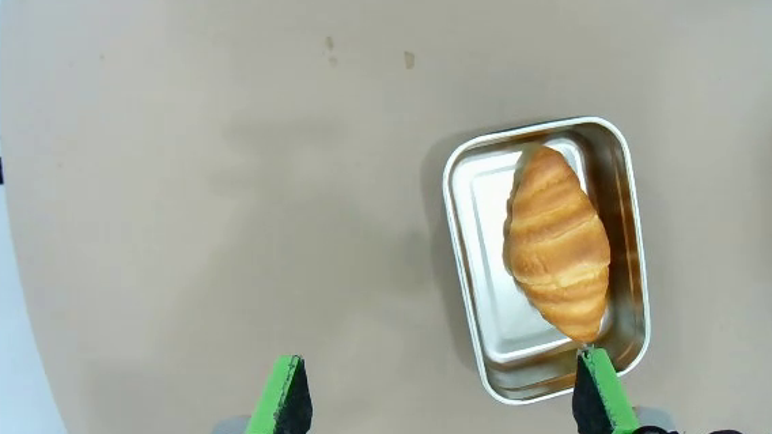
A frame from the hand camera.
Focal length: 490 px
With the gripper opened to 3 centimetres, will the bread @ column 556, row 236 fit between the fingers? No.
real length of the bread @ column 556, row 236 (centimeters)? Roughly is fine. 11 centimetres.
